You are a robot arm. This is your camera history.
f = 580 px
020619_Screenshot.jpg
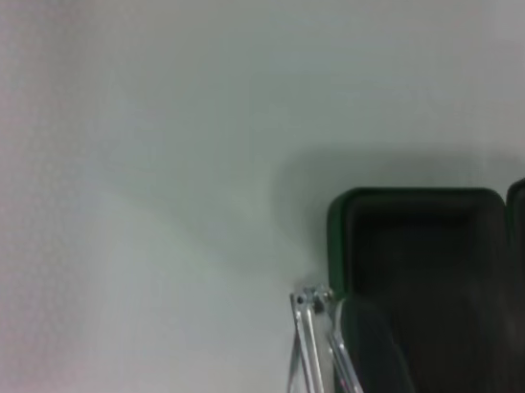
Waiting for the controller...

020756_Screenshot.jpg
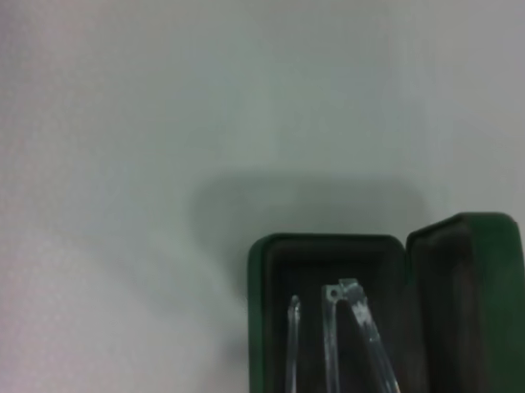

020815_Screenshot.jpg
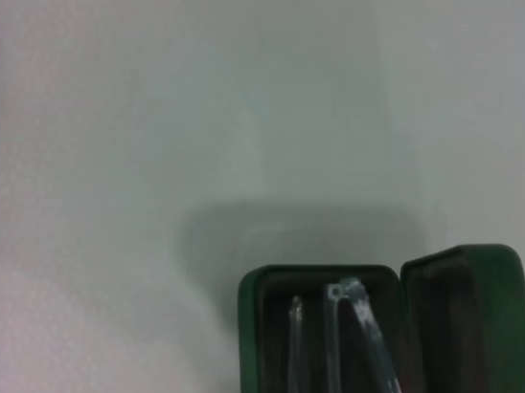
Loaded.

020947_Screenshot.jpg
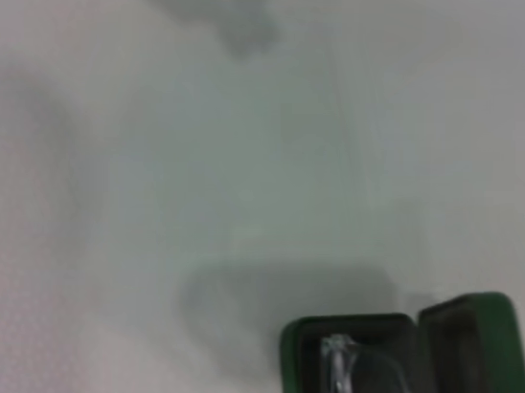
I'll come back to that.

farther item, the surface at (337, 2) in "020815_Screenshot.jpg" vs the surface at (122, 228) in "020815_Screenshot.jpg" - the surface at (337, 2) in "020815_Screenshot.jpg"
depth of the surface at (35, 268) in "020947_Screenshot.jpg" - 21.8 centimetres
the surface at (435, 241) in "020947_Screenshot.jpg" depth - 29.3 centimetres
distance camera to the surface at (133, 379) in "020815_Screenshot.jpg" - 18.9 centimetres
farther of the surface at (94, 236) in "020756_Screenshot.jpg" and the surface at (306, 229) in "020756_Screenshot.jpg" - the surface at (306, 229) in "020756_Screenshot.jpg"
